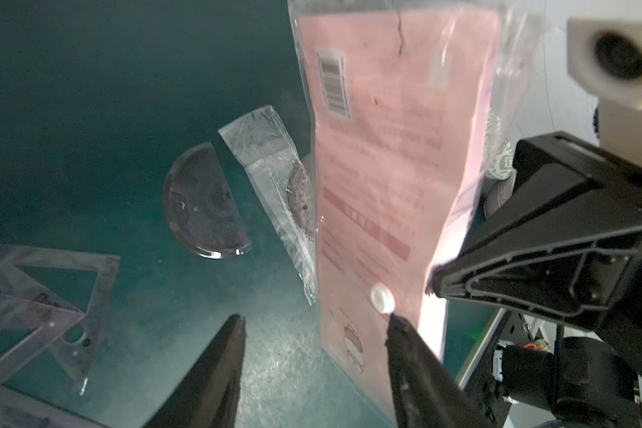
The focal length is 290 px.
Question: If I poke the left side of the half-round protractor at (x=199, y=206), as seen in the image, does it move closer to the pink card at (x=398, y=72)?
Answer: yes

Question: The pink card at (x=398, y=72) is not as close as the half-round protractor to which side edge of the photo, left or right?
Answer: left

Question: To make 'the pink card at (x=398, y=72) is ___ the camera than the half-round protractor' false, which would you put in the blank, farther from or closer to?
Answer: farther from

